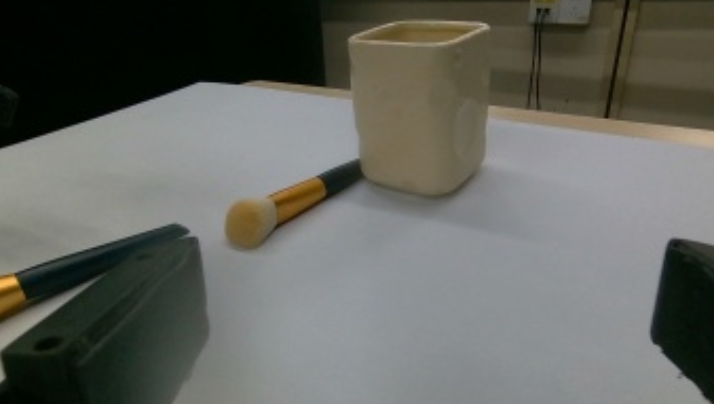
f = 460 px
Query: camera to the spot at (x=558, y=30) distance pls
Reply in plain English.
Result: Along the camera's viewing axis, the spot at (x=558, y=30) is 135.5 cm out.
Query: distance camera the spot at (x=43, y=244)
Reply in plain English.
Result: The range from the camera to the spot at (x=43, y=244) is 33.2 cm.
Query: which one is more distant the spot at (x=370, y=119) or the spot at (x=315, y=9)
Reply in plain English.
Result: Of the spot at (x=370, y=119) and the spot at (x=315, y=9), the one farther from the camera is the spot at (x=315, y=9).
Query: I want to know how far the spot at (x=305, y=123) is from the camera. Reply in plain English.
Result: Along the camera's viewing axis, the spot at (x=305, y=123) is 50.4 cm out.
Query: At what distance from the camera does the spot at (x=522, y=62) appear? Reply in plain English.
Result: From the viewpoint of this photo, the spot at (x=522, y=62) is 145.0 cm away.
Query: What's the depth of the spot at (x=524, y=284) in this frame? Reply in plain English.
Result: The spot at (x=524, y=284) has a depth from the camera of 23.9 cm.
Query: How far is the spot at (x=43, y=244) located from the spot at (x=370, y=119)? Reply in plain English.
Result: Measured point to point, the spot at (x=43, y=244) and the spot at (x=370, y=119) are 24.5 cm apart.
